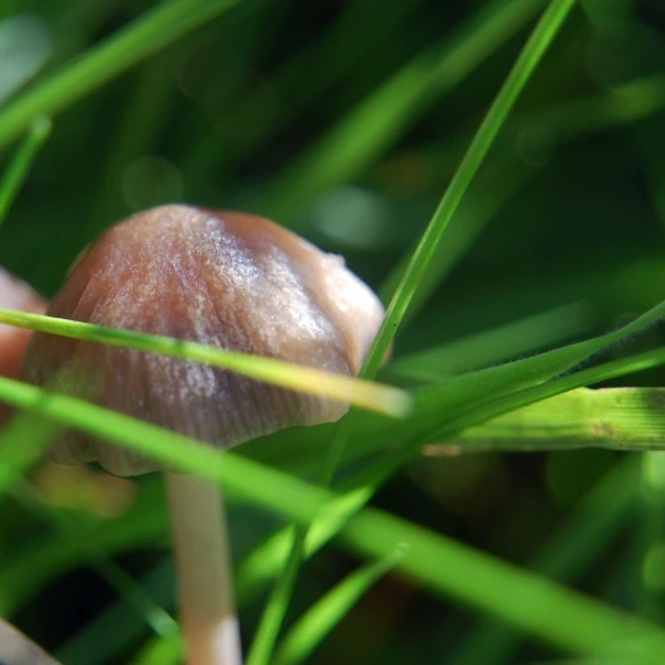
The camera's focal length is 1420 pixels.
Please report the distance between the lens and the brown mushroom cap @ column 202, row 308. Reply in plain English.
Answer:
The brown mushroom cap @ column 202, row 308 sits about 80 mm away.
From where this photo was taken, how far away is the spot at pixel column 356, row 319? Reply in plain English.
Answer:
Depth: 84 mm.
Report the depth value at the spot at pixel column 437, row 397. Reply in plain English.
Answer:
Its depth is about 83 mm.
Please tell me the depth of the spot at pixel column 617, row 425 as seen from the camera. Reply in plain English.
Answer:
Around 80 mm.
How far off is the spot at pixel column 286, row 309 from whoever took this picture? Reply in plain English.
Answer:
It's roughly 80 mm from the lens.
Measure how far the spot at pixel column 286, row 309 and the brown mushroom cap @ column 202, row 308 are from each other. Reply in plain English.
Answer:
roughly 5 mm
